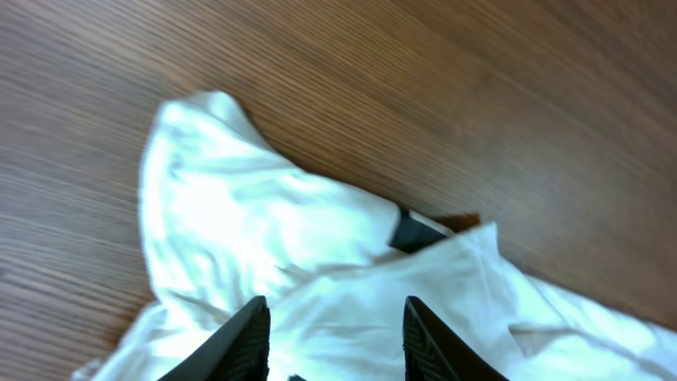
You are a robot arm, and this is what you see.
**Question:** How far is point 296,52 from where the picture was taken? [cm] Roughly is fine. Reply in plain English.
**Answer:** Point 296,52 has a depth from the camera of 19cm.

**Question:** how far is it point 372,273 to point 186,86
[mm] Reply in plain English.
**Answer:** Point 372,273 and point 186,86 sit about 153mm from each other.

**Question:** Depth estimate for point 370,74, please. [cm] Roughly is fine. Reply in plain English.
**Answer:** From where the picture was taken, point 370,74 is about 20cm away.

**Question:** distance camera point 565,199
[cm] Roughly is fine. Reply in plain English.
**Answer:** From the lens, point 565,199 is about 26cm away.

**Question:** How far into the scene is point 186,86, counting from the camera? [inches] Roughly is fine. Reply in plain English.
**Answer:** In camera coordinates, point 186,86 has a depth of 7in.

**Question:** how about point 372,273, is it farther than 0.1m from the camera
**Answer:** Yes.

